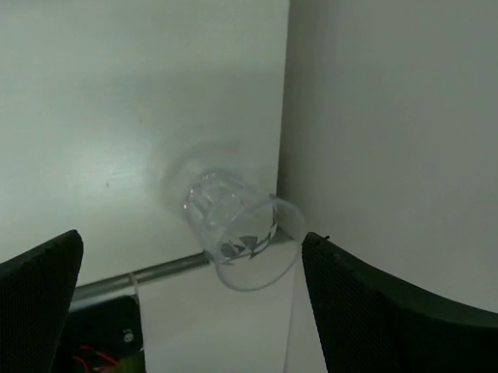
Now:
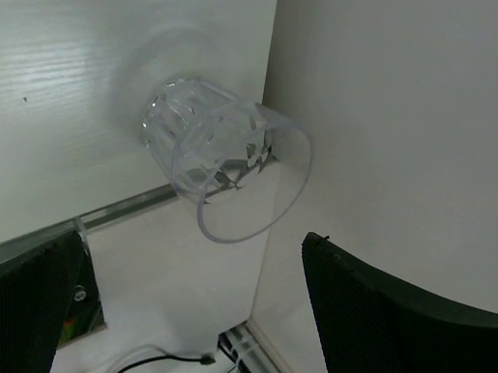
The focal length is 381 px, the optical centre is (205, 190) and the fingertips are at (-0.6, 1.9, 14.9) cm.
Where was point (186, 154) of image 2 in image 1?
[211, 222]
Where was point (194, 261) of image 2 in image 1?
[225, 322]
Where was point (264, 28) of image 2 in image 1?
[273, 139]
